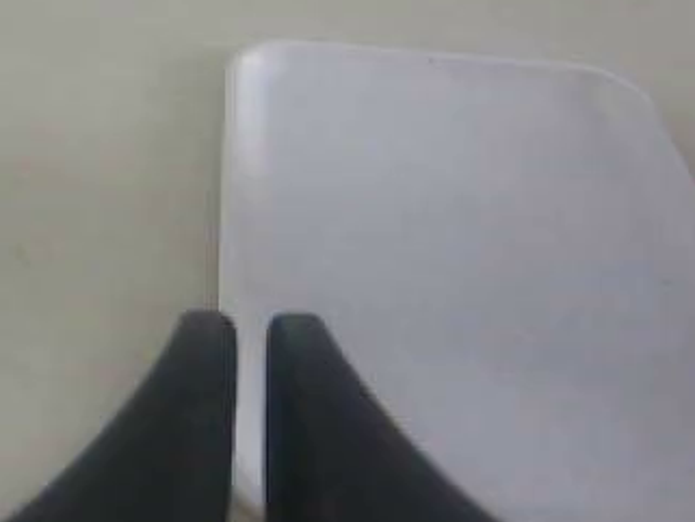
the white tray at 512,299 distance from viewpoint	40.1 centimetres.
camera range to point 503,40	55.4 centimetres.
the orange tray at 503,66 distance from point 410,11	Can't see any orange tray.
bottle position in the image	Not in the image.
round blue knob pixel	Not visible.
